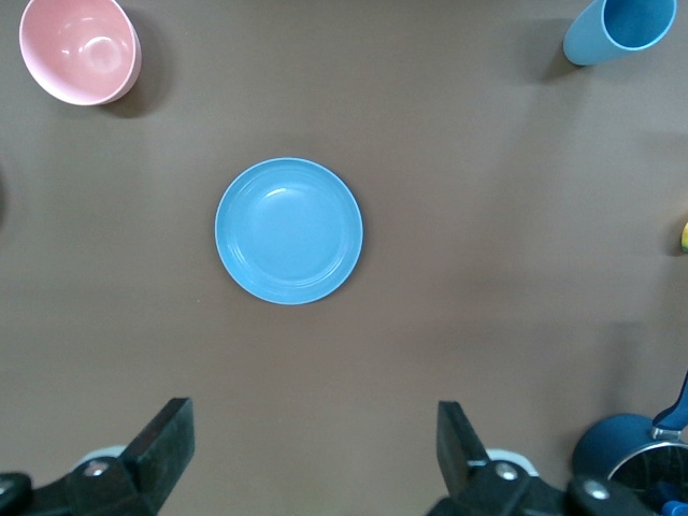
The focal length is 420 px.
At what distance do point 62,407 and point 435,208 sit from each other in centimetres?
63.5

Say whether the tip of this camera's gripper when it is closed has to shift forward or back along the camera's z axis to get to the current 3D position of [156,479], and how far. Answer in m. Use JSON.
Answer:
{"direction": "back", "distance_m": 0.043}

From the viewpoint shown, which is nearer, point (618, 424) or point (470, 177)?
point (470, 177)

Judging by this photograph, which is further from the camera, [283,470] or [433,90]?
[283,470]

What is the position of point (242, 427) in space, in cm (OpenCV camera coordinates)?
(-16.0, 25.7, 63.4)

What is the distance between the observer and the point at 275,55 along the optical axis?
0.542 metres

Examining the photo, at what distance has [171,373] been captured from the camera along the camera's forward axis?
61.9 cm

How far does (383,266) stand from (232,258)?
0.688ft

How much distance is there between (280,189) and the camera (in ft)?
1.856

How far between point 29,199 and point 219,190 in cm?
26.8

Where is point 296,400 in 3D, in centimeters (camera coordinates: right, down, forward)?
(-7.6, 21.2, 62.6)

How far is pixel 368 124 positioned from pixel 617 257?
40.0 centimetres

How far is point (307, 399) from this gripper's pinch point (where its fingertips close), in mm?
488

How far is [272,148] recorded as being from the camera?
562 mm

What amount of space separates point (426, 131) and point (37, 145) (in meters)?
0.530

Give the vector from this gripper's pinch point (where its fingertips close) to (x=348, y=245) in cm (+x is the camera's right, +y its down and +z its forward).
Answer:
(1.4, -7.9, 40.7)

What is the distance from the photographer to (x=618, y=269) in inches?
23.23

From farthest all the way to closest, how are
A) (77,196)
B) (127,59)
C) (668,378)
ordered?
(668,378) → (77,196) → (127,59)

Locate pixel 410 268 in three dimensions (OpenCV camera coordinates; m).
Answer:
(0.090, 0.012, 0.590)

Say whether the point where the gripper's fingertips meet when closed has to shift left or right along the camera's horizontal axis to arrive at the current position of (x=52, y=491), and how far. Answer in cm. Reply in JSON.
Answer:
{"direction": "left", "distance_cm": 6.2}

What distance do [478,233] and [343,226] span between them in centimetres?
19.0

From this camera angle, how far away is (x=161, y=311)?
603mm

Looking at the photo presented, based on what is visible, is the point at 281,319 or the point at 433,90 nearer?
the point at 433,90

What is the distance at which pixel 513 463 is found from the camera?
106 millimetres

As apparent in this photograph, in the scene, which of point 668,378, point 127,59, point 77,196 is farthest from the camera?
point 668,378

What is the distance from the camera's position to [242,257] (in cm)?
57.9

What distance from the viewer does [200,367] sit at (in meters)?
0.618
